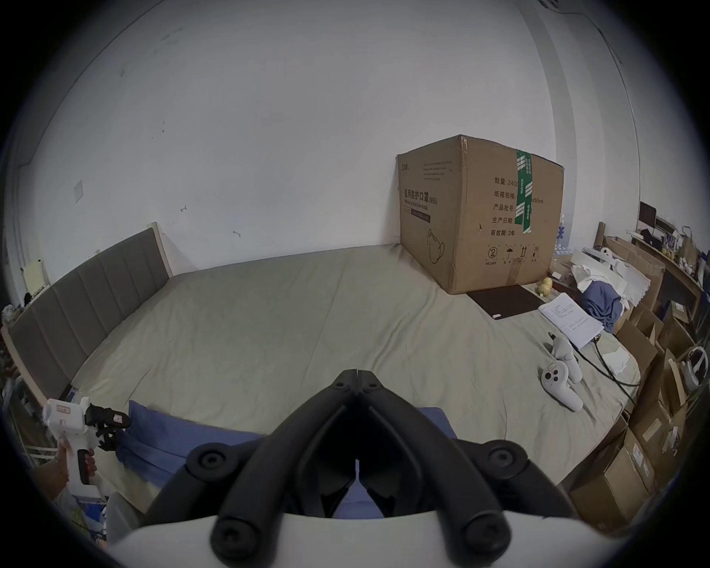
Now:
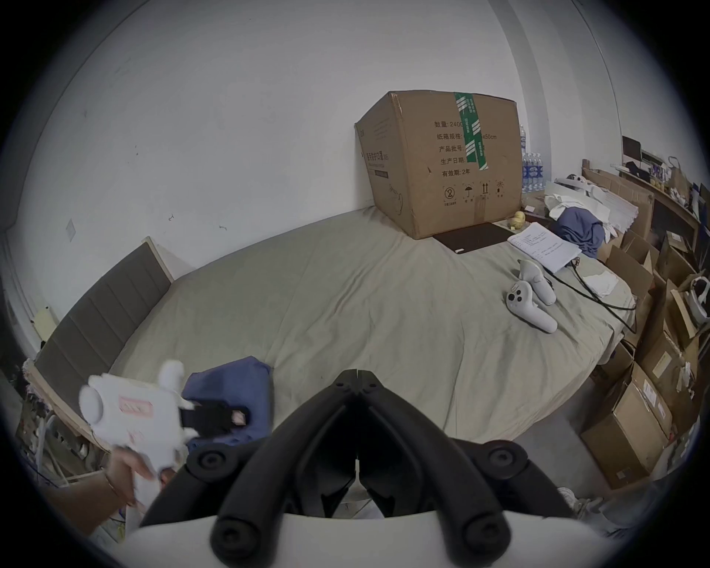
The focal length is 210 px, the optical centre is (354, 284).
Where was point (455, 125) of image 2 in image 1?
[512, 184]
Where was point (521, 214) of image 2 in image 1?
[550, 281]
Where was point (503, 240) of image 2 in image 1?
[534, 309]
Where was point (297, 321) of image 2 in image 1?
[326, 374]
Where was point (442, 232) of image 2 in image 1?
[476, 290]
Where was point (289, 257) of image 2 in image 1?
[310, 286]
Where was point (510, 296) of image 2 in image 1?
[547, 375]
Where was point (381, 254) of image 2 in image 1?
[417, 306]
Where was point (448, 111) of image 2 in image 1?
[508, 169]
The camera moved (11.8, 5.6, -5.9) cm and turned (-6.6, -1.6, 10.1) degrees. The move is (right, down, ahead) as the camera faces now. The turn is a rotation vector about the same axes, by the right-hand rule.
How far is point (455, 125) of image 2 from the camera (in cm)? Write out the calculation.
Match in image 1: (512, 184)
Lens distortion: too large to triangulate
Estimated depth ≈ 49.3 cm
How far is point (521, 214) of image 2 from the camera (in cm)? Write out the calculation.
Match in image 1: (550, 281)
Lens distortion: too large to triangulate
Estimated depth ≈ 61.9 cm
